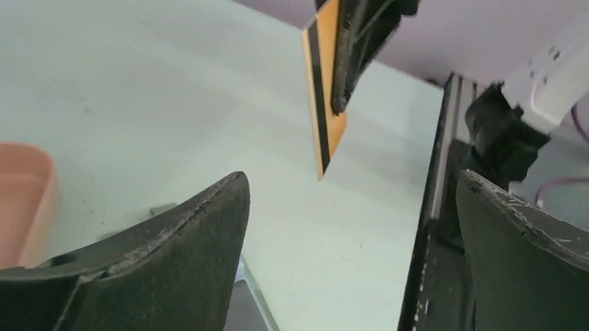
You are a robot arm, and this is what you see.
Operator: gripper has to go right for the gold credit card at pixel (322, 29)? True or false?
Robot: False
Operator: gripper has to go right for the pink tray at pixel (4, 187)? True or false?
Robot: False
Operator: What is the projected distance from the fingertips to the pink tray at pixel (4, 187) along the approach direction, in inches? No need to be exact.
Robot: 4 inches
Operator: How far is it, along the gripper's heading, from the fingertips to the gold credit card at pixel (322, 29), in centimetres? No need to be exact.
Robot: 8 centimetres
